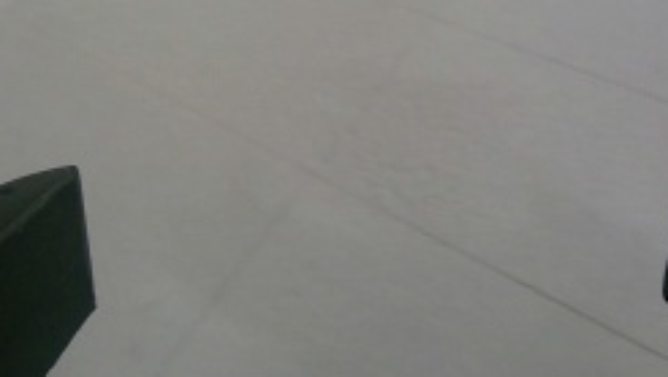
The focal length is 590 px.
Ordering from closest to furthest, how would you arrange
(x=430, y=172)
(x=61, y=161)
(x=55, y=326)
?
1. (x=55, y=326)
2. (x=430, y=172)
3. (x=61, y=161)

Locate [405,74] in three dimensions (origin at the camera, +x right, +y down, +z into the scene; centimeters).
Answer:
(2.9, -4.7, 24.0)

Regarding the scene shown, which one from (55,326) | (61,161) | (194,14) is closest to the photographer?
(55,326)

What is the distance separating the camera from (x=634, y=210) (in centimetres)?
20.0

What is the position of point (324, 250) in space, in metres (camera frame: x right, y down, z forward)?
(-0.003, 0.021, 0.204)

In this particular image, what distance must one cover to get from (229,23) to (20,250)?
0.21 m

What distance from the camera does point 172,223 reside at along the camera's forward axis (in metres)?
0.22

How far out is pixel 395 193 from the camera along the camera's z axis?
8.38 inches

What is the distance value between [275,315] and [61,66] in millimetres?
159

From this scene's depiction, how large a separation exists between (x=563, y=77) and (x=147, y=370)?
18.5cm

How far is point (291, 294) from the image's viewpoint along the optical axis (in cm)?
19.8

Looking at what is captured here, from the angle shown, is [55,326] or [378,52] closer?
[55,326]

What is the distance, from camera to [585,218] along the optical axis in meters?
0.20

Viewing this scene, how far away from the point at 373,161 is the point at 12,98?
164 millimetres

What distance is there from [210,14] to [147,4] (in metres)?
0.04

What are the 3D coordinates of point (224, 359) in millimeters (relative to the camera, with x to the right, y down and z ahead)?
(-35, 54, 189)

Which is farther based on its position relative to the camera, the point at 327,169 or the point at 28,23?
the point at 28,23

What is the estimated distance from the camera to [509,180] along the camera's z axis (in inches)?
8.29

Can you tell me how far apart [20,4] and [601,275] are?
29.0cm

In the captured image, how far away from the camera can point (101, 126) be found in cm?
24.3

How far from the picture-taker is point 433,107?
23.0cm

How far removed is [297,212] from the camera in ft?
0.70

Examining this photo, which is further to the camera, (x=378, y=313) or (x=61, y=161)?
(x=61, y=161)
